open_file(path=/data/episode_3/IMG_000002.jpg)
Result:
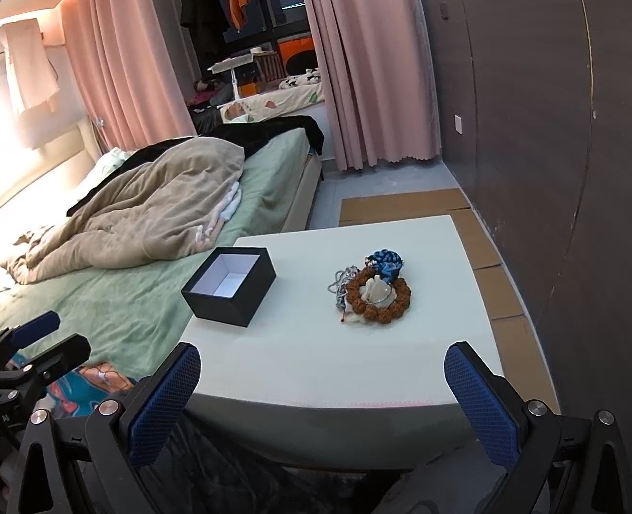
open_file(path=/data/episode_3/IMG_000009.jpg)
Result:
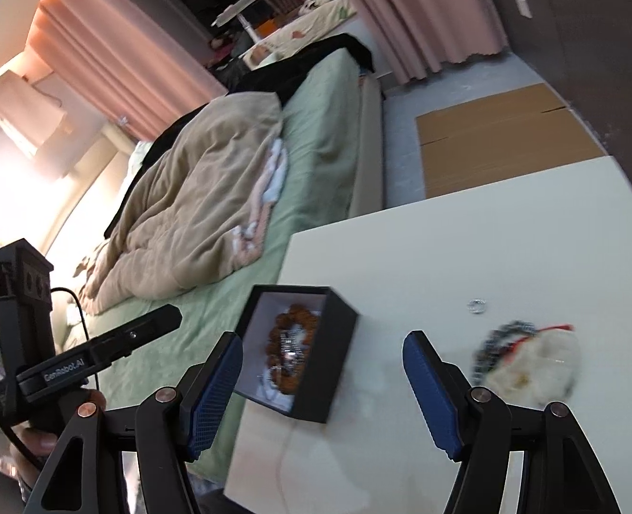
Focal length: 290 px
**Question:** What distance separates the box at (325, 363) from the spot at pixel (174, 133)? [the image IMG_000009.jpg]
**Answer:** They're about 88.6 cm apart.

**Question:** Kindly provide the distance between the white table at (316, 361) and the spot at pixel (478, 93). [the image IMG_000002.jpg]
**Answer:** It comes to 123.9 cm.

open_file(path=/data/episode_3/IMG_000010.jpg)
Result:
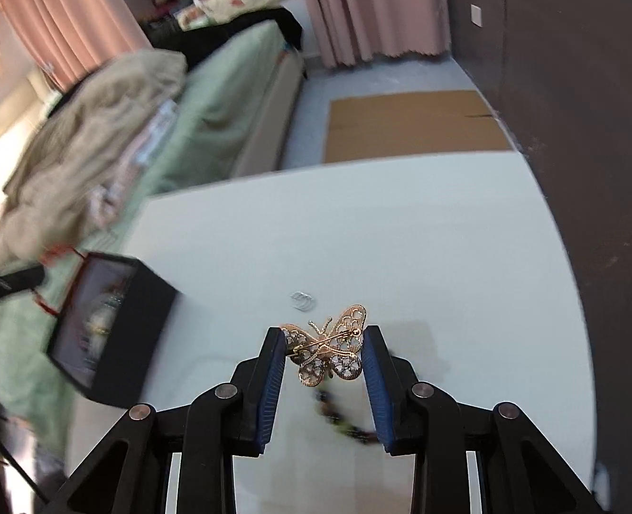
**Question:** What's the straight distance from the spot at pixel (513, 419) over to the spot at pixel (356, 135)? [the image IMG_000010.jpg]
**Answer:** That's roughly 111.3 cm.

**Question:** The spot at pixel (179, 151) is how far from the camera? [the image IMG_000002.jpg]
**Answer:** It's roughly 89.1 cm from the lens.

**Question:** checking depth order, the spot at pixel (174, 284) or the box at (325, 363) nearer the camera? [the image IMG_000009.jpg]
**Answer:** I'd say the box at (325, 363).

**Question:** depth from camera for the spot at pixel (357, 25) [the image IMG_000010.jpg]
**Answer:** Estimated at 113.4 cm.

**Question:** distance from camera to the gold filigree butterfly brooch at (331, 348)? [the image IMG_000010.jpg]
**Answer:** It's about 12.5 cm away.

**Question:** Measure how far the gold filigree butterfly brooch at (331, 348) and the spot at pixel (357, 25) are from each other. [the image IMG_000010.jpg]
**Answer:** It comes to 159.5 cm.

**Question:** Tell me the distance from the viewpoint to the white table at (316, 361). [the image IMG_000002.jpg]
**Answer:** I'd estimate 34.2 cm.

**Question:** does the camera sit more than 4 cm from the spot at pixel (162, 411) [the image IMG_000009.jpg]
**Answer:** yes

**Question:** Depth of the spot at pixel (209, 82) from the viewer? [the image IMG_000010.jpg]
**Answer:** Around 61.1 cm.

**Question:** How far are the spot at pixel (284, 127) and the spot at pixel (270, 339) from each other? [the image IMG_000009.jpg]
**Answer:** They're about 63.6 cm apart.

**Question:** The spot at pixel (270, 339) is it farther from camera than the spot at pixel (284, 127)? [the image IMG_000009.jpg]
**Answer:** no

